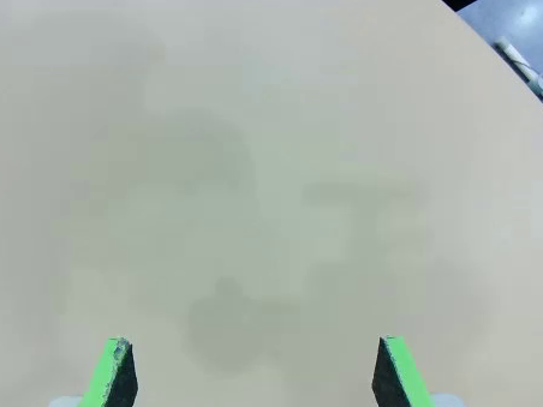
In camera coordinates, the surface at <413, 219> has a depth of 29.6 centimeters.
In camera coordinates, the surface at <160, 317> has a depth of 24.6 centimeters.
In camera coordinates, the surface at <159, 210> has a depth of 25.7 centimeters.
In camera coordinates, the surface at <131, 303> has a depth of 24.3 centimeters.
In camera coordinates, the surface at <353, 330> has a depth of 27.3 centimeters.
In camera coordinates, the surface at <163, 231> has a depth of 25.5 centimeters.
